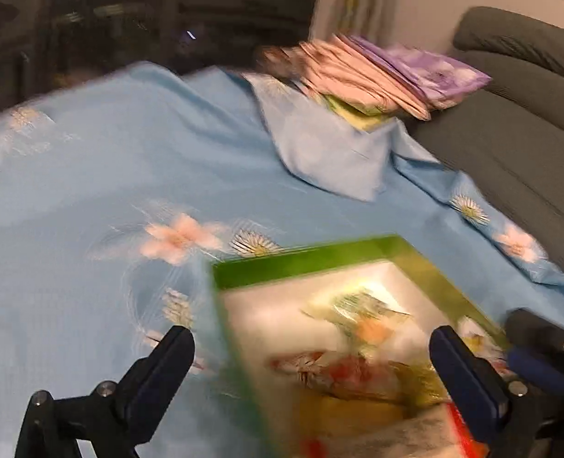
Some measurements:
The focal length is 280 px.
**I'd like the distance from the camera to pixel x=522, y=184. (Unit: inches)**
16.6 in

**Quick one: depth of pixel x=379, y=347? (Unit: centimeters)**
20.1 cm

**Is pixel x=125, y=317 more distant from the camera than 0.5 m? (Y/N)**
N

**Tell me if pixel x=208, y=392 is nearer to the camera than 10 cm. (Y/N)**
N

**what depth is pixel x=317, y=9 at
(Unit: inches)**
41.3 in

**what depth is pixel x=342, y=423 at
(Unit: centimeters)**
14.5 cm

